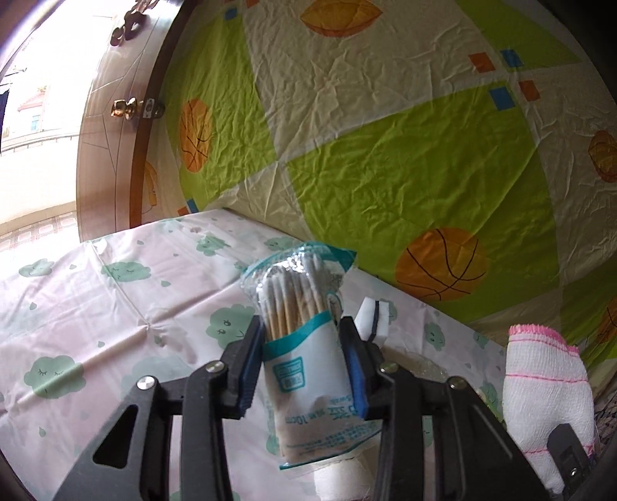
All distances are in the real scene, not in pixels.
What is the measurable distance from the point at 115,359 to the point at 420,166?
0.416 metres

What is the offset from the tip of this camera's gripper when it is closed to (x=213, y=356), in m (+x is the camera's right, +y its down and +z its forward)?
(-0.075, 0.045, 0.052)

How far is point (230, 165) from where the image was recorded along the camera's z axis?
0.421 m

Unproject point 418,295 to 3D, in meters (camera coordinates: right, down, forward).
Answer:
(0.202, 0.056, 0.371)

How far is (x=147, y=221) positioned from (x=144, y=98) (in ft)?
1.317

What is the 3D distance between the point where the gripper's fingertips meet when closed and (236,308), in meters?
0.135

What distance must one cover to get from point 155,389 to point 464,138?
1.309 ft

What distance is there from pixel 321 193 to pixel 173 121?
0.452m

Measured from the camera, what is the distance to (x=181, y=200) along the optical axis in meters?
0.564

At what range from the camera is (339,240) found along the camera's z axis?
0.391m

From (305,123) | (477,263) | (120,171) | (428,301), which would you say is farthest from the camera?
(120,171)

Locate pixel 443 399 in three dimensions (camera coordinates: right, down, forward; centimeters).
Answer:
(5.0, 4.8, 6.1)

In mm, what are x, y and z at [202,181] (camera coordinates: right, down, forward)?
(-223, -185, 473)

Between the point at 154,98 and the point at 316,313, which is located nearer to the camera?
the point at 316,313

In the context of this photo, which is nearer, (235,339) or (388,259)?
(235,339)

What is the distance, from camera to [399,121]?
10.76 inches

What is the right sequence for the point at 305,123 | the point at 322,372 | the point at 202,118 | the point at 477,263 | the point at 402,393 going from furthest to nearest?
the point at 202,118 > the point at 305,123 > the point at 477,263 > the point at 322,372 > the point at 402,393

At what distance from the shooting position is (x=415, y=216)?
315mm

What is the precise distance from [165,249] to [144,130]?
42.0 cm

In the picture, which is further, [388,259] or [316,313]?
[388,259]

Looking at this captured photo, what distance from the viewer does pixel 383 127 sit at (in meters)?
0.288

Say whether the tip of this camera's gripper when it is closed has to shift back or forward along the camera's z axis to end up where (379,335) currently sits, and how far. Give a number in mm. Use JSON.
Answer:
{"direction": "forward", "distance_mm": 63}

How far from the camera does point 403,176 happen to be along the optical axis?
11.84 inches

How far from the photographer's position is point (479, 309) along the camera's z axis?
0.327 meters

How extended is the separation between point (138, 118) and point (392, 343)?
0.721 m

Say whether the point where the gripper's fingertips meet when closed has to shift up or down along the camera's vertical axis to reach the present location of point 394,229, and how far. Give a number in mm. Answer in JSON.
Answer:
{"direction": "up", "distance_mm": 87}

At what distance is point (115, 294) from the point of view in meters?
0.192
